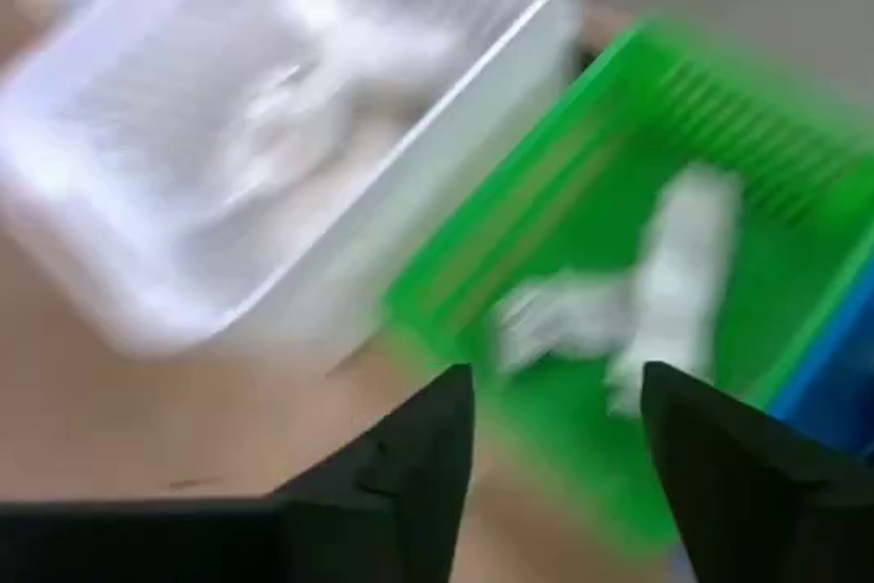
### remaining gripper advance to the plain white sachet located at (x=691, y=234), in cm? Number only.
9.1

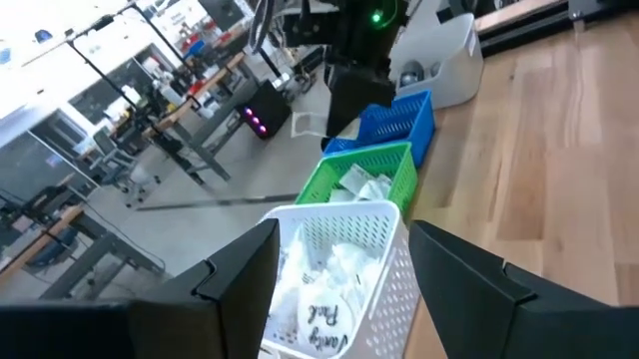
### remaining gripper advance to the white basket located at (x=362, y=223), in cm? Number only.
20.1

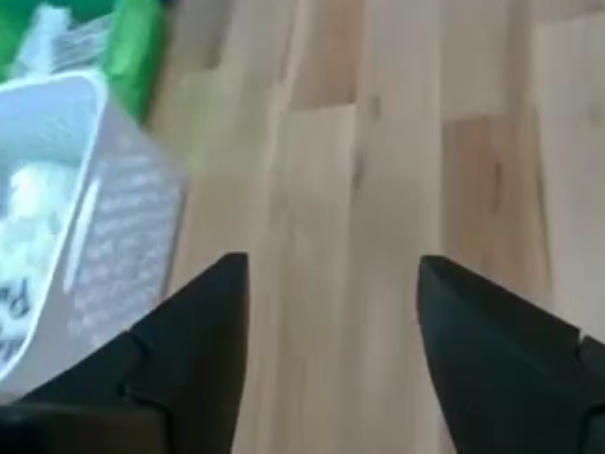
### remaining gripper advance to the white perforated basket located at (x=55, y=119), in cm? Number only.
21.6

